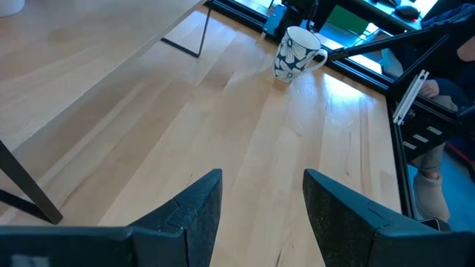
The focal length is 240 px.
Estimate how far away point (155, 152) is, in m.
0.38
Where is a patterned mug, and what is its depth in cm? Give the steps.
Position in the image: (299, 47)
Edge pixels: (289, 81), (311, 33)
Span in the image = √((311 - 289)² + (81 - 33)²) = 53 px
True span ≈ 11.9 cm
Distance = focal length × true span / span in the image = 240 × 11.9 / 53 = 53.9 cm
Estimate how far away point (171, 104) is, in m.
0.45
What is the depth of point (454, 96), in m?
1.06
